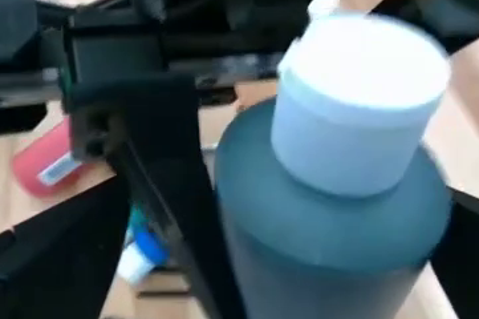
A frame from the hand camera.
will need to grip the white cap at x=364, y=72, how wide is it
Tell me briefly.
Measured across, the white cap at x=364, y=72 comes to 25 millimeters.
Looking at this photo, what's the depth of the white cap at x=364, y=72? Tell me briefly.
From the viewpoint of this photo, the white cap at x=364, y=72 is 69 millimeters away.
